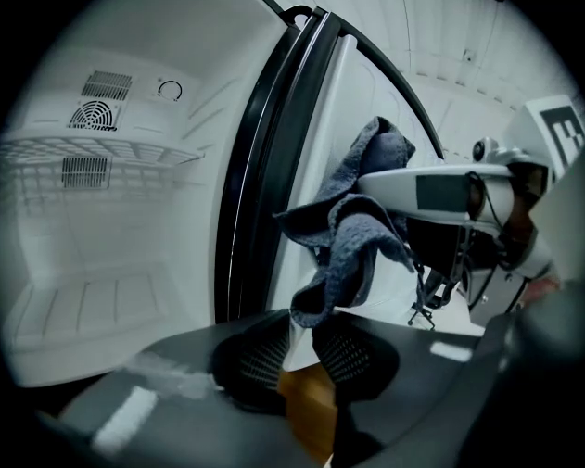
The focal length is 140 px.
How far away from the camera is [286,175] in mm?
108

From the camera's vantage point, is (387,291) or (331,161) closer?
(331,161)

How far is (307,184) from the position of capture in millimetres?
105

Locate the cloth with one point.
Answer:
(353,238)

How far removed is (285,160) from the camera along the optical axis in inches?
4.08

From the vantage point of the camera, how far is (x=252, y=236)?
4.58 inches

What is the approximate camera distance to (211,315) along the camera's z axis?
0.15m

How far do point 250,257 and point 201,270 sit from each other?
68 mm

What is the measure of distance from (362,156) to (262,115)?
0.09 metres

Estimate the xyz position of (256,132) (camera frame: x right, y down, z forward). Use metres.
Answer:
(-0.030, -0.084, 0.100)

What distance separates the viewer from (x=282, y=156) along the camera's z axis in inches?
4.00

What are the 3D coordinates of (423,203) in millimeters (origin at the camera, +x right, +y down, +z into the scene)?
(72, -18, 60)

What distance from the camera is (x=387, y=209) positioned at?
81 mm

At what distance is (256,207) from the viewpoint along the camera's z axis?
110 mm

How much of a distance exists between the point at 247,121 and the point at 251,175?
5.3 cm

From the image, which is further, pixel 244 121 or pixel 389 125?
pixel 244 121

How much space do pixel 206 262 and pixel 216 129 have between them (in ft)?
0.45

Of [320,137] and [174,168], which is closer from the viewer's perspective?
[320,137]
